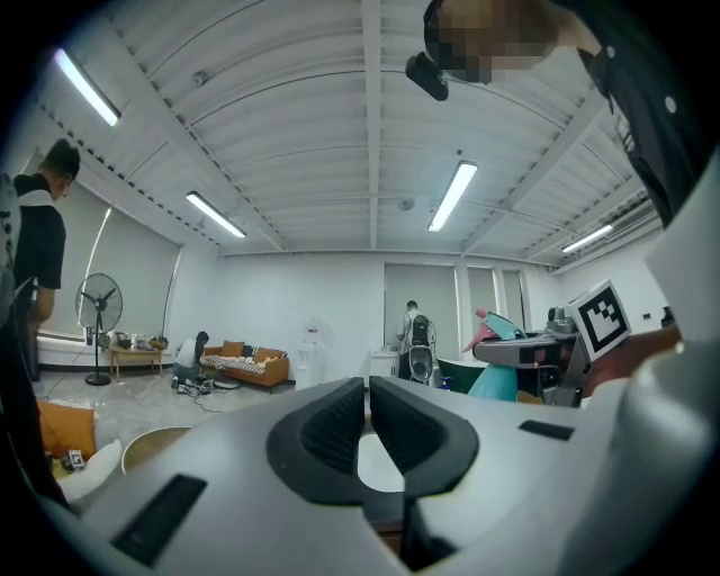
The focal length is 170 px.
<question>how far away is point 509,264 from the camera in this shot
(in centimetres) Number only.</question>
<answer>320.5</answer>
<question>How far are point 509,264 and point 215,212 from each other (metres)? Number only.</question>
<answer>5.574</answer>
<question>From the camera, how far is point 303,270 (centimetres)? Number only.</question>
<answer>334.1</answer>
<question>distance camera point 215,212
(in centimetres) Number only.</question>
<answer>170.9</answer>
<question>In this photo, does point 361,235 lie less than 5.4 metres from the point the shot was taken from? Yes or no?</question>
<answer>yes</answer>
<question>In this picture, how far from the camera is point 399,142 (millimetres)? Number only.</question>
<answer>1307</answer>
